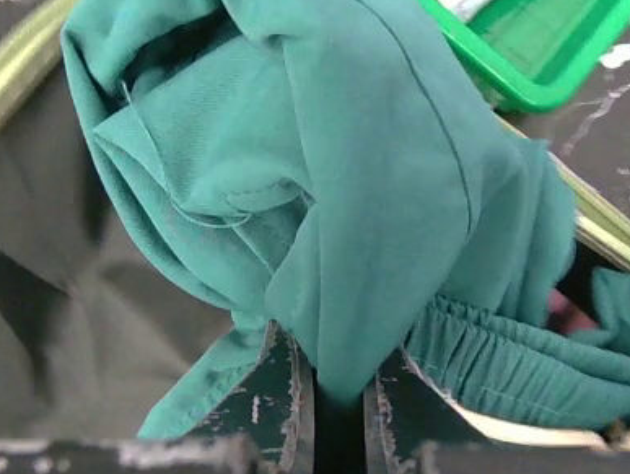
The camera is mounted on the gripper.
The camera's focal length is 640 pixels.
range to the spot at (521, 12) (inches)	14.6
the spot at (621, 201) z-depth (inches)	14.4
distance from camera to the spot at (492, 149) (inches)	4.7
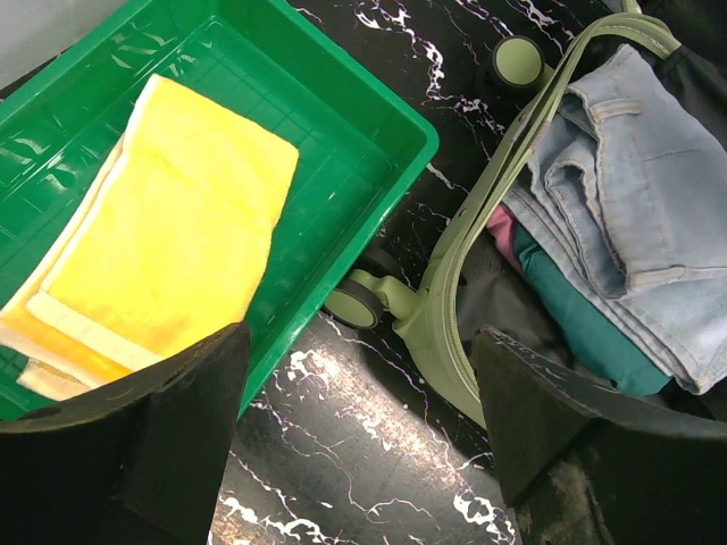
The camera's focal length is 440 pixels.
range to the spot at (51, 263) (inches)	12.6
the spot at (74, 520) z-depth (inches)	2.5
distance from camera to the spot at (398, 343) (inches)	15.7
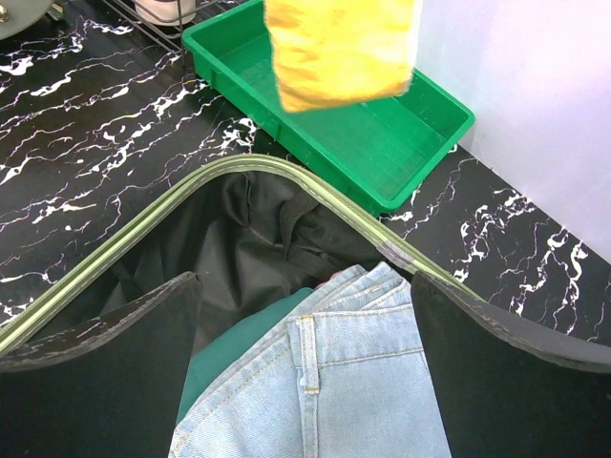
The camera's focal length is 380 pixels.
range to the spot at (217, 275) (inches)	15.5
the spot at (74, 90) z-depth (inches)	19.4
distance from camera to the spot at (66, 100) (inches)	19.0
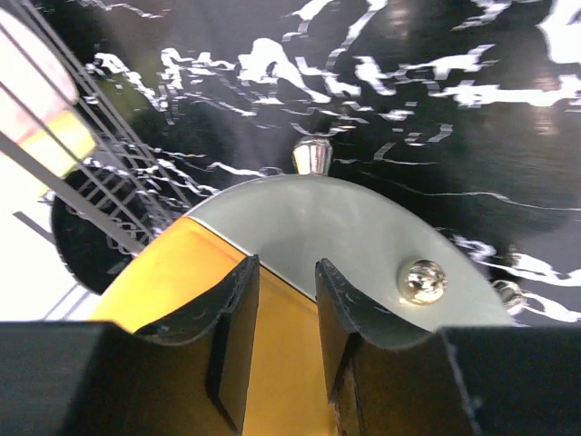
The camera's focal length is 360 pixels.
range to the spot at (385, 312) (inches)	3.5
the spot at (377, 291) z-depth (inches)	6.9
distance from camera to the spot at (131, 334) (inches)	1.6
